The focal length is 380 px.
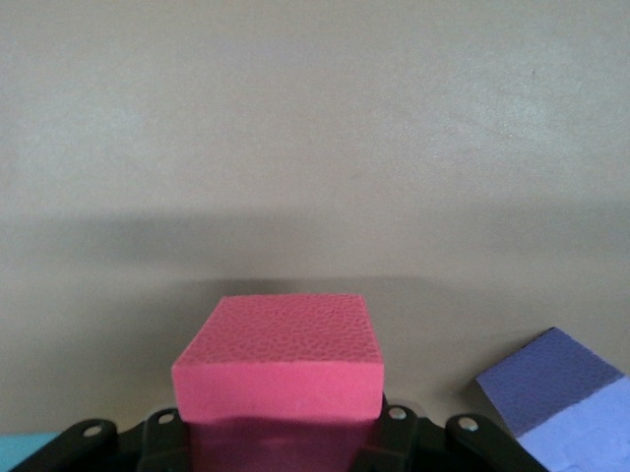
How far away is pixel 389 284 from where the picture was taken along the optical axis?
23.3 cm

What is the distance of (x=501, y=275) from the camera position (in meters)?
0.229

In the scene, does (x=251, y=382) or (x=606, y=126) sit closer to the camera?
(x=251, y=382)

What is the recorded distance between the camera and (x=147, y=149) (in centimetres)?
22.7

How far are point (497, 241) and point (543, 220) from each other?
0.094ft

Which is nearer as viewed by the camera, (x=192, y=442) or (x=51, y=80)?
(x=192, y=442)

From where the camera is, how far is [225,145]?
224mm

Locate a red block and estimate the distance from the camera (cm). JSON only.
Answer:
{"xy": [281, 369], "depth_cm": 10.7}

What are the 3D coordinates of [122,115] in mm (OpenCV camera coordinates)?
(-116, -73, 225)

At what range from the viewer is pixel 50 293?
0.806 feet

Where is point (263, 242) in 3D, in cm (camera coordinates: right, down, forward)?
(-3.3, 0.3, 23.2)

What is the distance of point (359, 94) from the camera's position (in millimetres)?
216

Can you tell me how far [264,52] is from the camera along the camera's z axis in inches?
8.47

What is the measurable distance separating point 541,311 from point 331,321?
16.4 centimetres

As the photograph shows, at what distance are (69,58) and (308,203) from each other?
0.164 m

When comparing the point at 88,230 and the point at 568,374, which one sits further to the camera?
the point at 88,230

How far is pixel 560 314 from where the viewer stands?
9.11 inches

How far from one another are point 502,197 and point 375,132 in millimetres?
83
